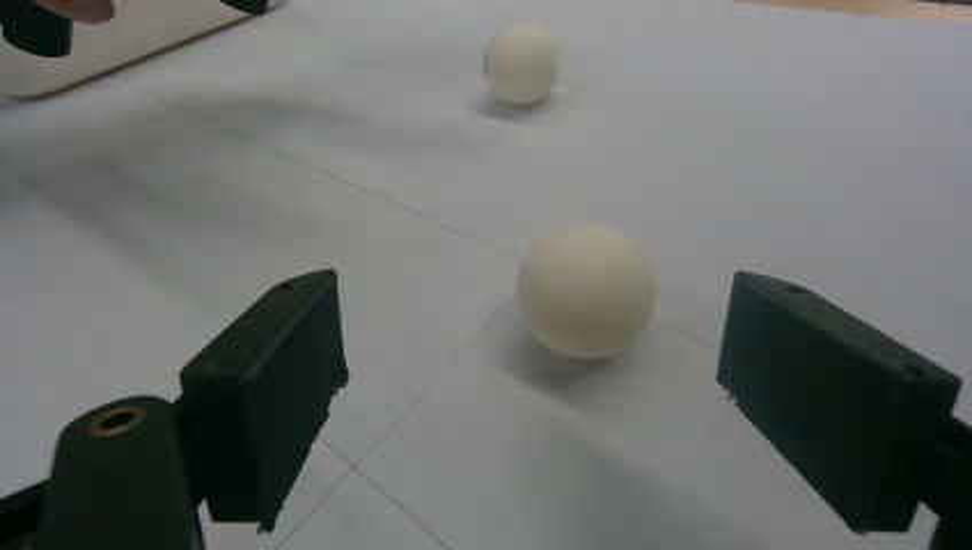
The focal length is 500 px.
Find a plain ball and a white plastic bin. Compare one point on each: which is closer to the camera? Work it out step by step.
Plain ball: at (585, 289), depth ~ 13.0 cm
White plastic bin: at (113, 44), depth ~ 35.6 cm
Depths: 13.0 < 35.6
Closer to the camera: plain ball
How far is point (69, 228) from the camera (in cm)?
23.2
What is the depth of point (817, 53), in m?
0.287
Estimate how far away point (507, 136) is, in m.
0.254
